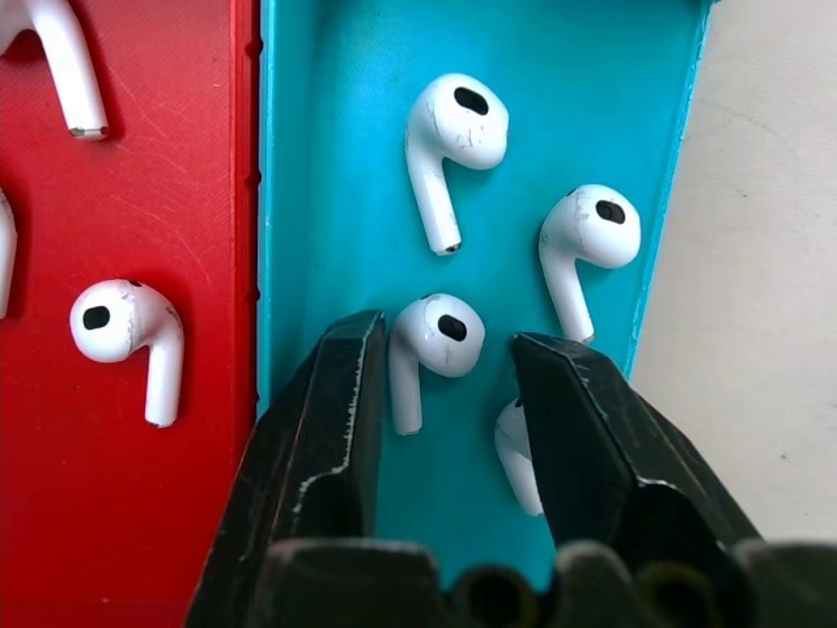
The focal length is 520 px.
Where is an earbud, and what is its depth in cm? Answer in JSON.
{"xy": [120, 317], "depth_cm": 8.8}
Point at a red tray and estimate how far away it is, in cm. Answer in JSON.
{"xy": [123, 202], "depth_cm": 9.3}
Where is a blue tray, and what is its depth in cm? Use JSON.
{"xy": [591, 77], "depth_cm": 9.5}
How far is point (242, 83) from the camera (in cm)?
7.7
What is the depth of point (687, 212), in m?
0.106
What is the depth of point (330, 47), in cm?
9.0
